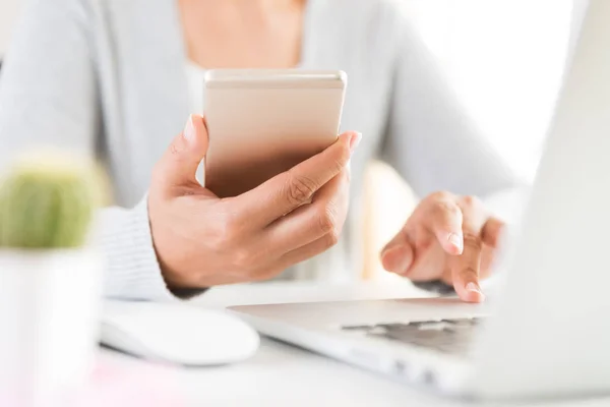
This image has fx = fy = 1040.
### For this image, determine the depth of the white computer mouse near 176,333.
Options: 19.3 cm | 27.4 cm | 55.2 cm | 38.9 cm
55.2 cm

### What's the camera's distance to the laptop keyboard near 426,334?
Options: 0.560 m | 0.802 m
0.560 m

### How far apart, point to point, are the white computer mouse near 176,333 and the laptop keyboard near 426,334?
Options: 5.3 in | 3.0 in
5.3 in

